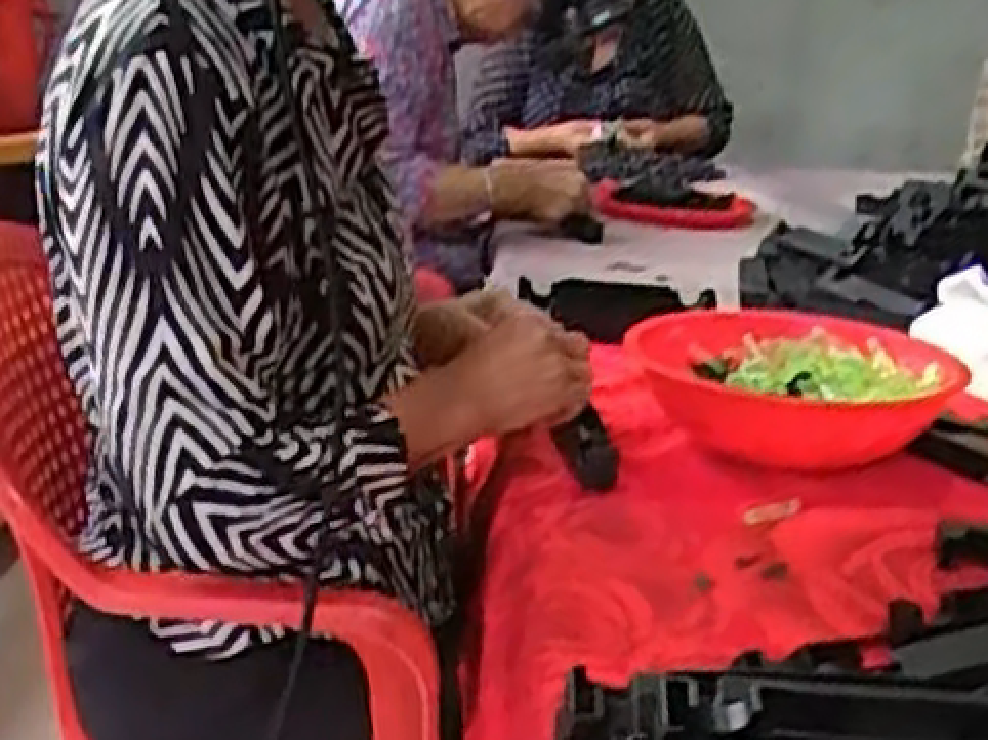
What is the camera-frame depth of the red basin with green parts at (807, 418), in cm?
116.6
